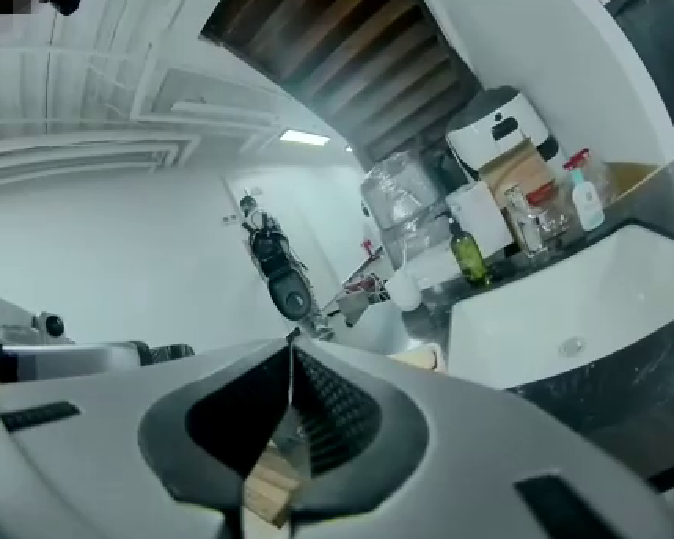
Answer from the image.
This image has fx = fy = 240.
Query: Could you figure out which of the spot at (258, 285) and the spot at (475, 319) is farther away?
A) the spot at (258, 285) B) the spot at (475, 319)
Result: A)
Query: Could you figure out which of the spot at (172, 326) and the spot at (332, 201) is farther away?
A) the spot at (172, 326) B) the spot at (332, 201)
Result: B)
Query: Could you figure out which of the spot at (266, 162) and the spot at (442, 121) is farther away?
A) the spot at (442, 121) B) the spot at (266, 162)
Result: B)
